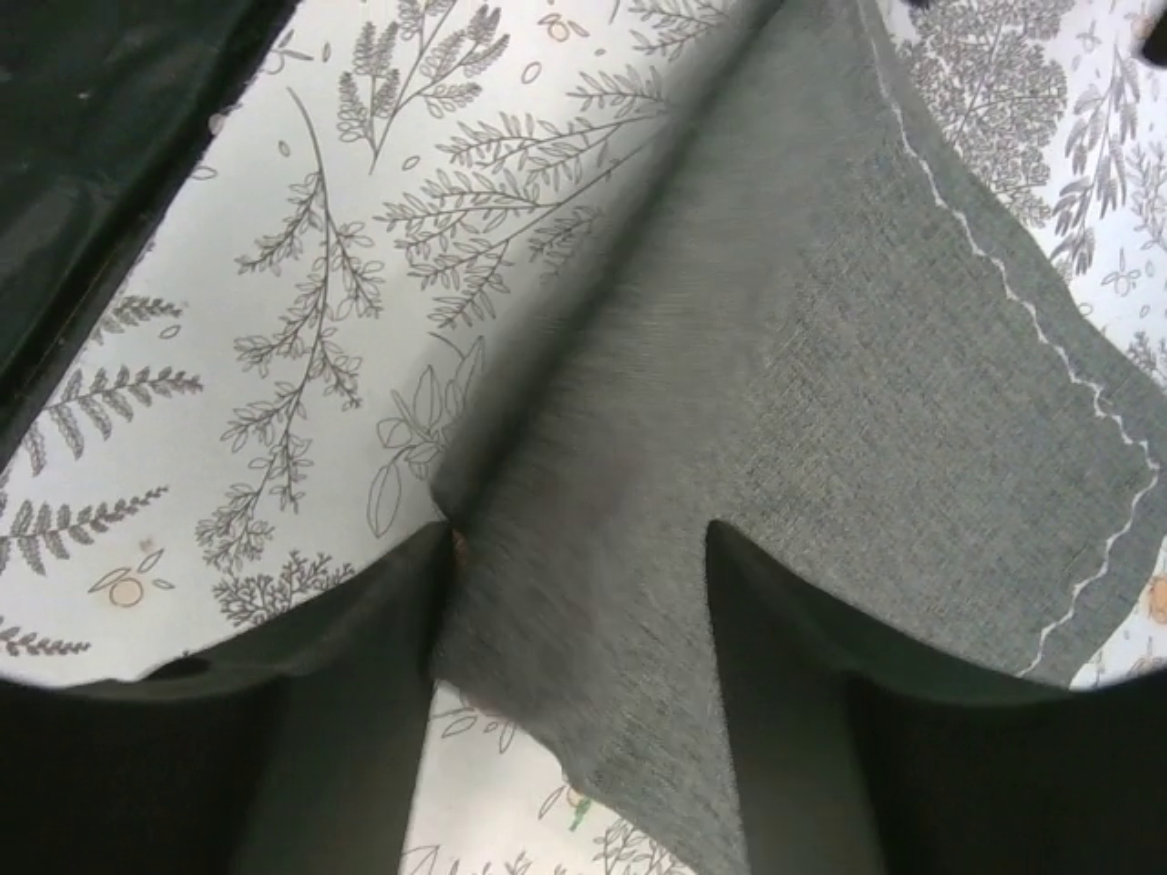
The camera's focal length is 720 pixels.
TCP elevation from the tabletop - 66 millimeters.
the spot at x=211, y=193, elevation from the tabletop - 0 millimeters.
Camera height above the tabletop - 209 millimeters.
